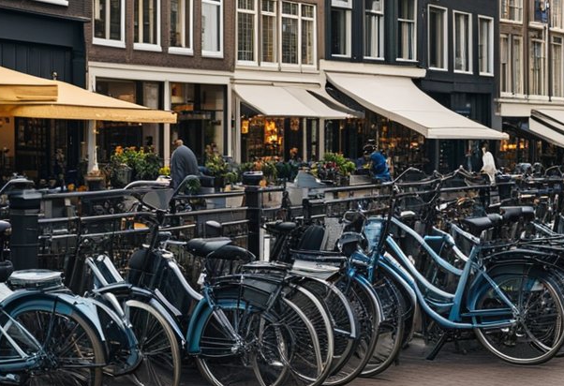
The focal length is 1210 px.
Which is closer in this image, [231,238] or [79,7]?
[231,238]

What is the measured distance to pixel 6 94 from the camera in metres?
16.7

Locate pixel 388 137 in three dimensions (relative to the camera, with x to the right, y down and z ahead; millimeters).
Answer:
(3462, -1817, 39205)

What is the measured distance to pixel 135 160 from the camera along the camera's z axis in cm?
2369

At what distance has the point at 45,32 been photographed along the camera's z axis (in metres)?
26.5

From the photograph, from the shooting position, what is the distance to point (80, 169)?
27071 mm

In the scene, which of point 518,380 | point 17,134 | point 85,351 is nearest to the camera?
point 85,351

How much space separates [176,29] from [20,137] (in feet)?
21.0

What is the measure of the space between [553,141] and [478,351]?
37.7 m

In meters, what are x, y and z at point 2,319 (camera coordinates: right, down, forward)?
(-1.66, 0.75, 7.37)

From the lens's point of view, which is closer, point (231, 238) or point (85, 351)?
point (85, 351)

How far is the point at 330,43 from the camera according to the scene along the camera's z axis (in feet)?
122

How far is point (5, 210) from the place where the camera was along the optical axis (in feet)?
30.5

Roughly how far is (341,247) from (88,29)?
2006cm

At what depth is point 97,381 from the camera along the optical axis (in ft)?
23.7

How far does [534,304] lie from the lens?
9180 millimetres

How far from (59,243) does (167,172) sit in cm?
1522

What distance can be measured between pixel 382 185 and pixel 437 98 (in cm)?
3266

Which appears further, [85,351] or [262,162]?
[262,162]

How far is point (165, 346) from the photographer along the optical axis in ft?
26.3

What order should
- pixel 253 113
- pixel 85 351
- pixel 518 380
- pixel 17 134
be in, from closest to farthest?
1. pixel 85 351
2. pixel 518 380
3. pixel 17 134
4. pixel 253 113

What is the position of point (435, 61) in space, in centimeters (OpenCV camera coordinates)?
(542, -467, 4249)

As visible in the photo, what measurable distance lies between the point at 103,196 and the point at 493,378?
338 cm
